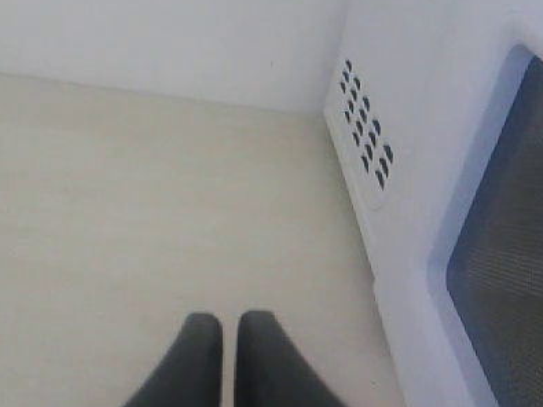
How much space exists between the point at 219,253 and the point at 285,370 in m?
0.380

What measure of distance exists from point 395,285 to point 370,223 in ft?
0.283

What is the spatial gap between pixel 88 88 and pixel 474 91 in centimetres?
44.9

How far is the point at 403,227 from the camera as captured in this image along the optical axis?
1.315 ft

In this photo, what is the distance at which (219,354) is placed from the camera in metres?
0.098

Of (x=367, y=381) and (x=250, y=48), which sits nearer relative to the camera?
(x=367, y=381)

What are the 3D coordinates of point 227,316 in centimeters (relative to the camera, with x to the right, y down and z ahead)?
(-2.7, 7.0, 41.8)

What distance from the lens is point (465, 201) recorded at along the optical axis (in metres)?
0.335

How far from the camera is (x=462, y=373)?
300 millimetres

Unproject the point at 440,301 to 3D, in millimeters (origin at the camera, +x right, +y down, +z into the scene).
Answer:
(84, 49, 342)

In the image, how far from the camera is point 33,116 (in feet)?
1.969

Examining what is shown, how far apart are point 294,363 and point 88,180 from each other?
0.454m

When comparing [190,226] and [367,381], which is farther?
[190,226]

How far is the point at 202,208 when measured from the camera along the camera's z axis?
518 mm

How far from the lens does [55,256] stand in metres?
0.438

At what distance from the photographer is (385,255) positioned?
16.73 inches

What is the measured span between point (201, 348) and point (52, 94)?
1.953 feet

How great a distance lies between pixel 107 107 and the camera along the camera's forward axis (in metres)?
0.639

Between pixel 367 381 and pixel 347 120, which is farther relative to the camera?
pixel 347 120

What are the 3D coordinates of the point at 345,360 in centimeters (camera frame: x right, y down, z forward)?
(4.4, 9.3, 40.4)

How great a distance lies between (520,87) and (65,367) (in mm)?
264

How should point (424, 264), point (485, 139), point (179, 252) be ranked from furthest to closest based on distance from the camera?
point (179, 252) → point (424, 264) → point (485, 139)

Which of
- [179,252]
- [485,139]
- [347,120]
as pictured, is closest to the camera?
[485,139]
